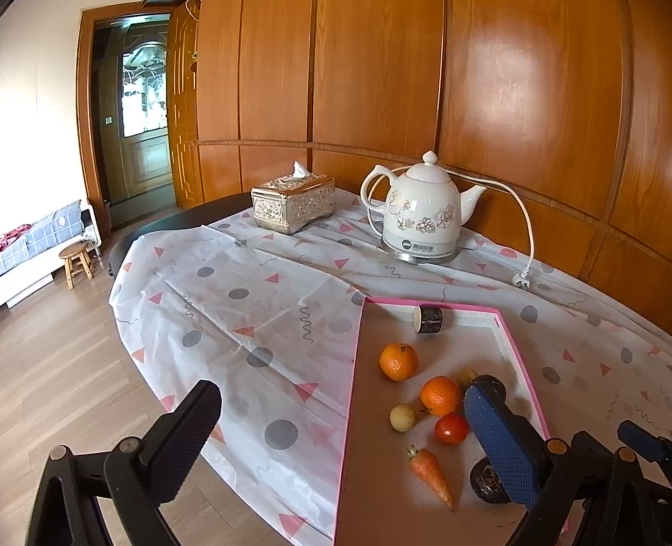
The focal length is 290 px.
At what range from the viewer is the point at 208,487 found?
55.9cm

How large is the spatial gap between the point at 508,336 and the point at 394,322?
0.148m

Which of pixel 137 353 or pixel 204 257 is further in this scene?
pixel 204 257

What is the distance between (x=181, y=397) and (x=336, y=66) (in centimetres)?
78.2

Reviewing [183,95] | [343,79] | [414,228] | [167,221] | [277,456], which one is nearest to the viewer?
[277,456]

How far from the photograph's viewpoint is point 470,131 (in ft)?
1.653

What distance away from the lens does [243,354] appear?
0.312m

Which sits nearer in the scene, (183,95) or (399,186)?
(399,186)

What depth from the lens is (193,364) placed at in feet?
0.978

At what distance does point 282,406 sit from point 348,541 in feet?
0.467

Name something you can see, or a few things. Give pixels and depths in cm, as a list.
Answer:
- small yellow-green fruit (403, 417): 22.3 cm
- silver tissue box (293, 203): 59.2 cm
- red tomato (450, 429): 20.9 cm
- white kettle (422, 213): 47.2 cm
- carrot (431, 472): 18.0 cm
- pink-rimmed tray (432, 532): 14.5 cm

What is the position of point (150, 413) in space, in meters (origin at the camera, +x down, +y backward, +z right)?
(0.441, -0.730, -0.610)

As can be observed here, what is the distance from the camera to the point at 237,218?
2.290 feet

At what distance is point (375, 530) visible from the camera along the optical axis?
0.499 feet

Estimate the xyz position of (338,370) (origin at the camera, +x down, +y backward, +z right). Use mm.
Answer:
(103, -300, 2)

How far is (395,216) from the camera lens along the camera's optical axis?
1.663ft

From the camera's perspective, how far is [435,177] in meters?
0.470

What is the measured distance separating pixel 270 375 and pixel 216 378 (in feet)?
0.201
